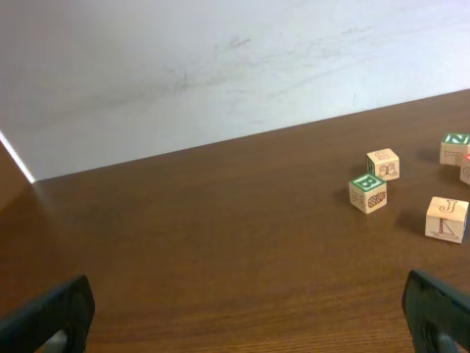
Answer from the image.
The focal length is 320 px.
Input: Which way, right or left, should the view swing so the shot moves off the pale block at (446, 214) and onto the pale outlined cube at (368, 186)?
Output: left
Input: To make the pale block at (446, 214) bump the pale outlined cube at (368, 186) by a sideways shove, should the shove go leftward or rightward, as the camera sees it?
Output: leftward
